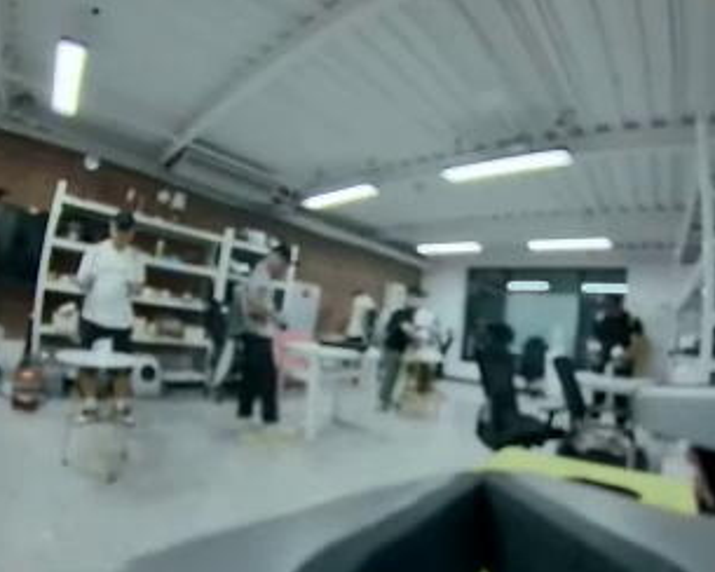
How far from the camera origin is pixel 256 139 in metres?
4.00

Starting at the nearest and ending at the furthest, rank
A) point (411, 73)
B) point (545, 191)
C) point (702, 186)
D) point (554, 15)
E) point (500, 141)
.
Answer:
point (702, 186), point (554, 15), point (411, 73), point (500, 141), point (545, 191)

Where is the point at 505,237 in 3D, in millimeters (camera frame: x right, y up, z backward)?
(2253, 778, -5126)

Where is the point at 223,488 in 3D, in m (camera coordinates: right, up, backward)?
(-0.863, -1.185, -2.025)

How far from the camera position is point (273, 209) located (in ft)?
17.67

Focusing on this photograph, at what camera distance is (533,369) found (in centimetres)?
555.6

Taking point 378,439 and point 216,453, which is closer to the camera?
point 216,453

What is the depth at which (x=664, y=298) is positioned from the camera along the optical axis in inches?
165.04

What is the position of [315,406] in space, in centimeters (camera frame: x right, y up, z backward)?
(-37.7, -98.9, -293.9)

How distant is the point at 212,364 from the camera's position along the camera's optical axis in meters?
4.21

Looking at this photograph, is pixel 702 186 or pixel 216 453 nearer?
pixel 702 186

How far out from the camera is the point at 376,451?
2858 millimetres

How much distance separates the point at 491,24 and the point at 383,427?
359.7 cm

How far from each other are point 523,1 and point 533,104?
1.01 meters

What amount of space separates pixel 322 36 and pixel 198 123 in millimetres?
1900

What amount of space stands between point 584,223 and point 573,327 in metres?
1.94

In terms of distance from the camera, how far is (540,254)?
18.297 ft

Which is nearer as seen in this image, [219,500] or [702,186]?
[702,186]

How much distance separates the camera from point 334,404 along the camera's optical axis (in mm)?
3762

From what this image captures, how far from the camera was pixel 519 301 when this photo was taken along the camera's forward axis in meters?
5.88

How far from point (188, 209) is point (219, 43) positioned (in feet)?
8.35

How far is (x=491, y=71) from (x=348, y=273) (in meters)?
4.40

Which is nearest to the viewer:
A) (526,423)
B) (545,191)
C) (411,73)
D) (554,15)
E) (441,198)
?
(554,15)
